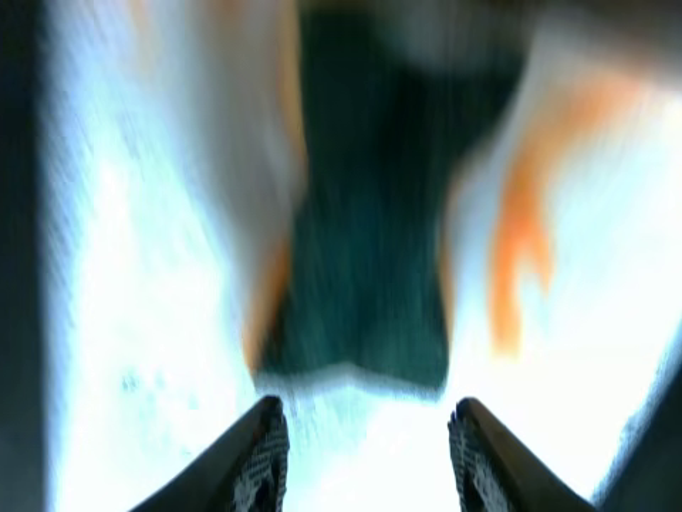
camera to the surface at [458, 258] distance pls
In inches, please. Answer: 5
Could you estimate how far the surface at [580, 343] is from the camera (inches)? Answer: 5
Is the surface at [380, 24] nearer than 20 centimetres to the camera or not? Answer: Yes
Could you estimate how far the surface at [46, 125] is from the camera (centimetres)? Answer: 11
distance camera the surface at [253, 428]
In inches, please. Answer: 3
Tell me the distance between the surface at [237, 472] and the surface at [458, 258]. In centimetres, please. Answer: 8
